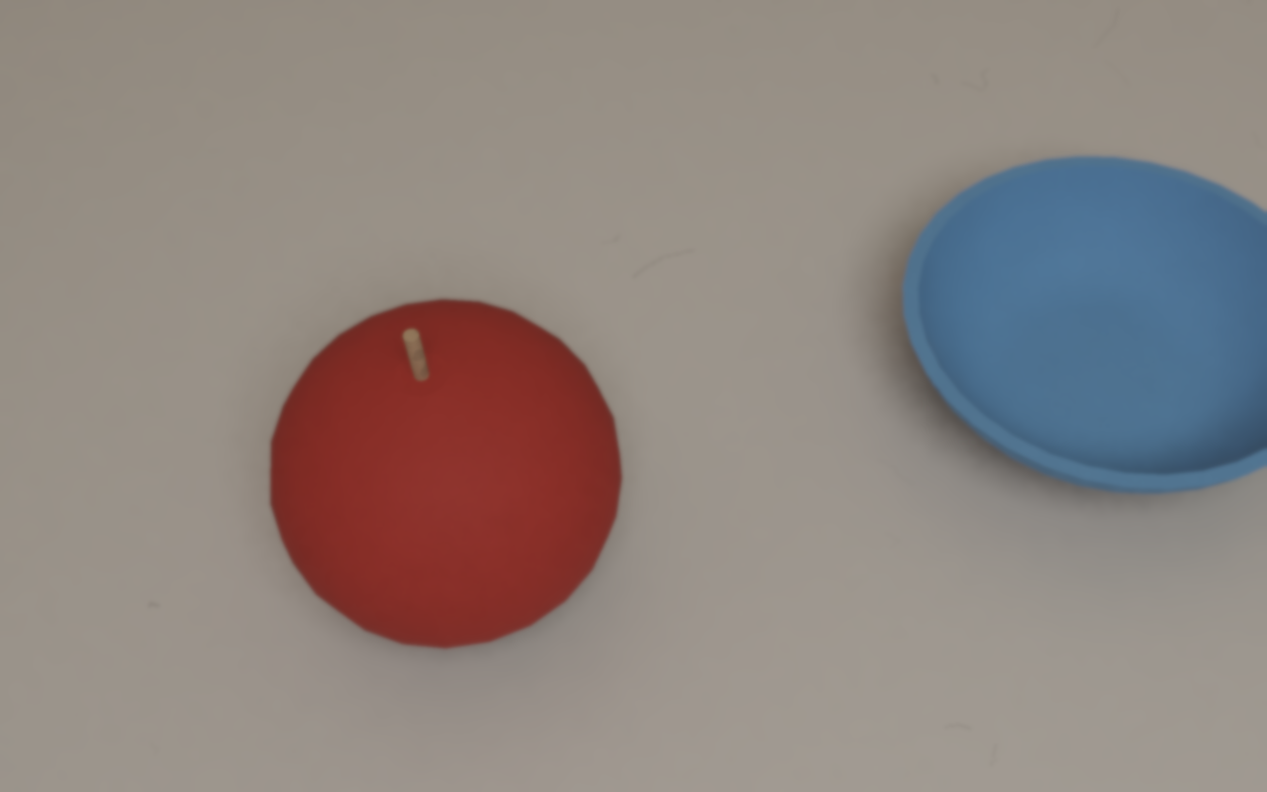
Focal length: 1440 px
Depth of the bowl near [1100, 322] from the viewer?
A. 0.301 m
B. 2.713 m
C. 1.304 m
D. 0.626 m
A. 0.301 m
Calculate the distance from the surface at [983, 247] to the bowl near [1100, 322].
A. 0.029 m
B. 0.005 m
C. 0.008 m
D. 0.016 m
A. 0.029 m
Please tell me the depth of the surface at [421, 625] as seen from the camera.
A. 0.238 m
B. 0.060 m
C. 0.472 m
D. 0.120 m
A. 0.238 m
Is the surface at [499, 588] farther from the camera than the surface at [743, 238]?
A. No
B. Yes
A. No
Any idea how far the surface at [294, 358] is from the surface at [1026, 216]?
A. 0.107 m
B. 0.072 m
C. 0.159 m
C. 0.159 m
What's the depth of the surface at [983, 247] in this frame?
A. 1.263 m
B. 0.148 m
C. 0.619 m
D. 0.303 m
D. 0.303 m
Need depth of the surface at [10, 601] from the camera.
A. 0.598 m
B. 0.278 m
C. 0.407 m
B. 0.278 m
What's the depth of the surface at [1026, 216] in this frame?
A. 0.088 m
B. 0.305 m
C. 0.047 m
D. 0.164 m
B. 0.305 m
